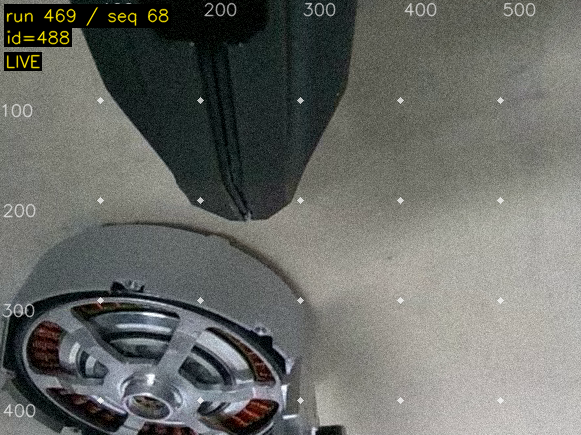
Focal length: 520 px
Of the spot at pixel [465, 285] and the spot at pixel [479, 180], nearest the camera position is the spot at pixel [479, 180].
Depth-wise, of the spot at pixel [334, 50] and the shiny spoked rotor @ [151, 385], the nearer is the spot at pixel [334, 50].
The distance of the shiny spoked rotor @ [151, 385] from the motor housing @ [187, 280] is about 3.9 cm.
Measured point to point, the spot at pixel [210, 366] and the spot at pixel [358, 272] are 5.1 cm apart.
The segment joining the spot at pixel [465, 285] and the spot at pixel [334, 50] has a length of 11.0 cm.
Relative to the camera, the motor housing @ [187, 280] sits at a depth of 13.2 cm.
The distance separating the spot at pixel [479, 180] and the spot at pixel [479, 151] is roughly 0.8 cm.
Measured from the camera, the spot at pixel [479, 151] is 12.5 cm away.
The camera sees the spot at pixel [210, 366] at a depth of 14.7 cm.
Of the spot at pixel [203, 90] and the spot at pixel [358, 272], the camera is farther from the spot at pixel [358, 272].
